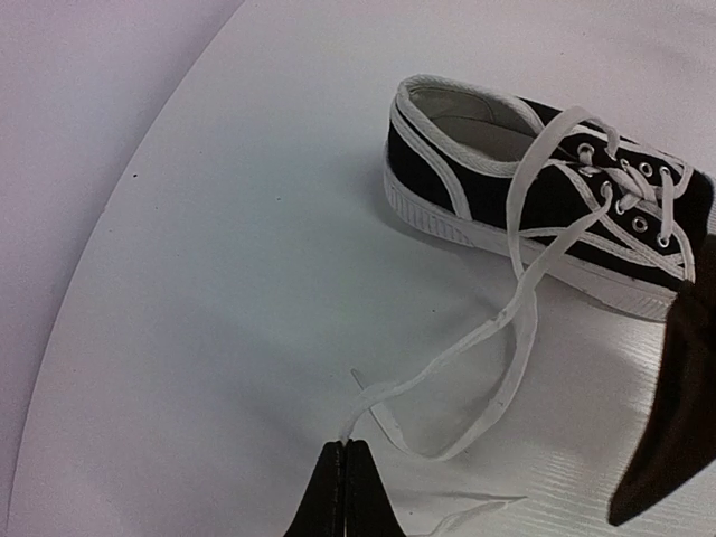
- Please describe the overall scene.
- A black sneaker with white trim and a white sole rests on a pale surface with a curved edge. Its long white laces trail toward the bottom of the view, where a dark pointed gripper grasps one of them. Another dark, tapered object extends into view from the right side.
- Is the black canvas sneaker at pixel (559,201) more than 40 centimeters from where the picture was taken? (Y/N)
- N
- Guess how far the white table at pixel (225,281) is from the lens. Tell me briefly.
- The camera is 27.3 centimeters from the white table at pixel (225,281).
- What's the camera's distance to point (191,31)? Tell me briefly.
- Its depth is about 39.4 centimeters.
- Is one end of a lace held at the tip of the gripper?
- Yes, the gripper at the bottom of the view is holding a lace near its tip.
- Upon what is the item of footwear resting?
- On a white surface.
